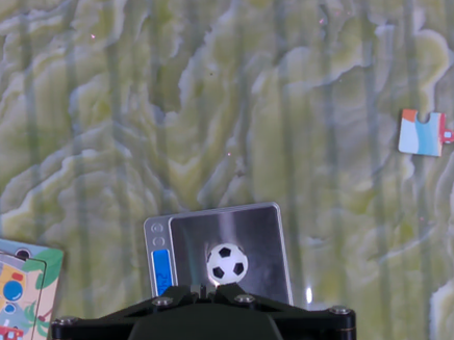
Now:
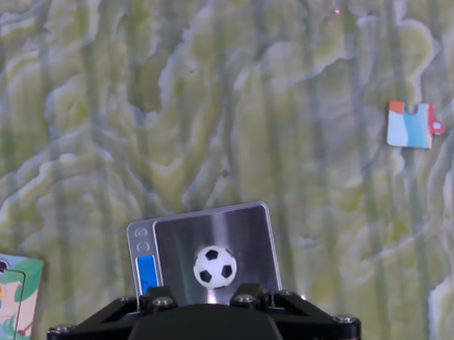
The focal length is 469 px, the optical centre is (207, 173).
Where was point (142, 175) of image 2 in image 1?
[160, 172]
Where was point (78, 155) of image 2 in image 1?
[99, 151]
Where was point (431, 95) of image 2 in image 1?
[444, 104]
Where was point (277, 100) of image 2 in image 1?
[293, 104]
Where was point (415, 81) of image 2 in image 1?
[429, 90]
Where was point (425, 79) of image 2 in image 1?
[438, 89]
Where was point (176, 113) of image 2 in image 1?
[195, 114]
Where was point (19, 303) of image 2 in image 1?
[39, 290]
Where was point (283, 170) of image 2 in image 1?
[296, 172]
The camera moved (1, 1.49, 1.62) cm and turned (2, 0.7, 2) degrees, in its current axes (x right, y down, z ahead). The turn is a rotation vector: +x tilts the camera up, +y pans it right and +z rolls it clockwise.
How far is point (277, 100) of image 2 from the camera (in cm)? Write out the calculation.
In image 1: (293, 104)
Lens distortion: small
Without the rotation = (293, 104) rotated by (-2, -0.7, -2) degrees = (285, 118)
Disparity in y = 118 - 100 = 18 px
Pixels from centre = 118 - 173 = -55 px
Depth = (focal length * move down - pixels from centre * move ahead) / disparity = (469 * 1.49 - (-55) * 1.62) / 18 = (698.81 - (-89.1)) / 18 = 787.91 / 18 = 43.8 cm
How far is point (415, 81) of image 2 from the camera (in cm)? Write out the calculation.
In image 1: (429, 90)
Lens distortion: small
Without the rotation = (429, 90) rotated by (-2, -0.7, -2) degrees = (418, 100)
Disparity in y = 100 - 81 = 19 px
Pixels from centre = 100 - 173 = -73 px
Depth = (focal length * move down - pixels from centre * move ahead) / disparity = (469 * 1.49 - (-73) * 1.62) / 19 = (698.81 - (-118.26)) / 19 = 817.07 / 19 = 43.0 cm
